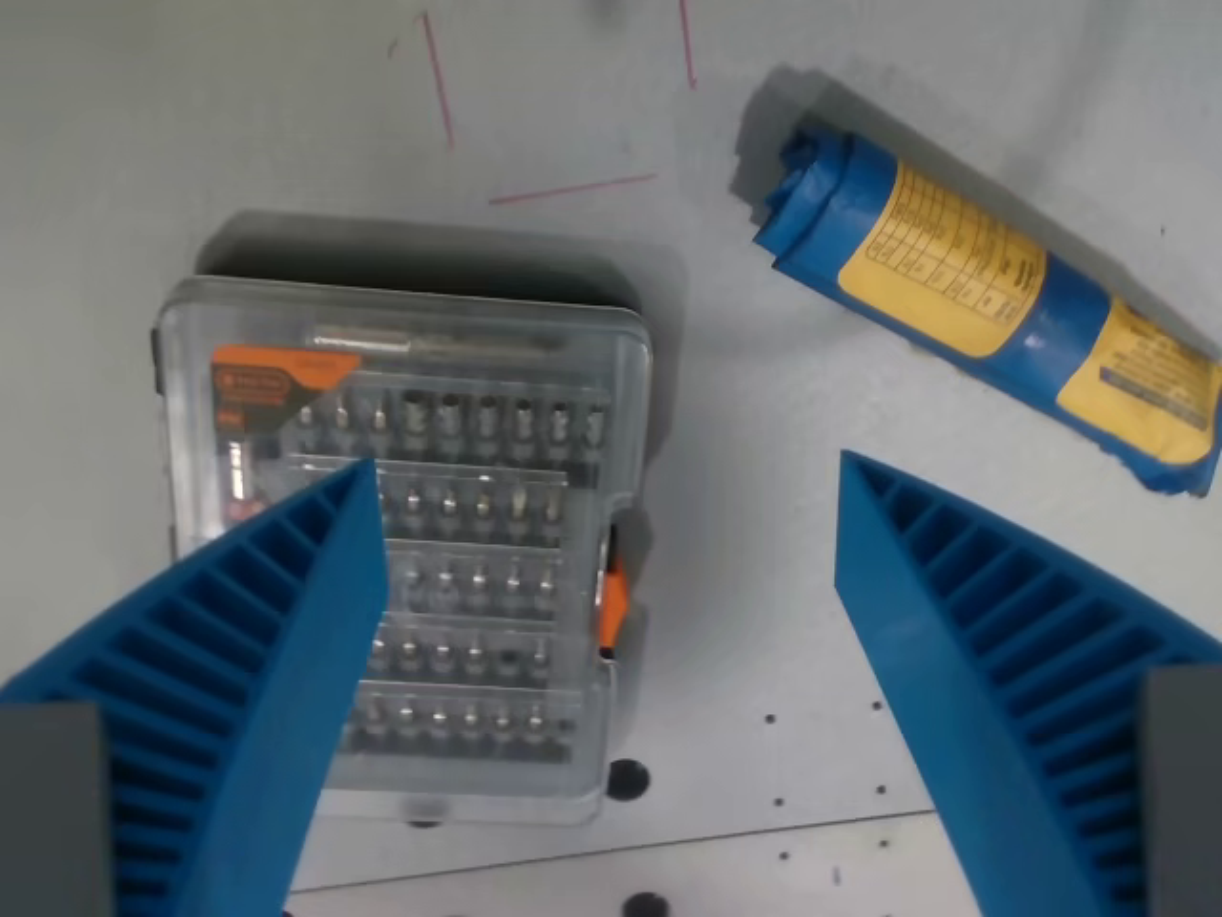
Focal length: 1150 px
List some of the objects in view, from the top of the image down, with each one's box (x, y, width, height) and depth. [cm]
blue cylindrical package: [756, 130, 466, 365], 29.0 cm
clear plastic bit case: [155, 277, 496, 546], 32.7 cm

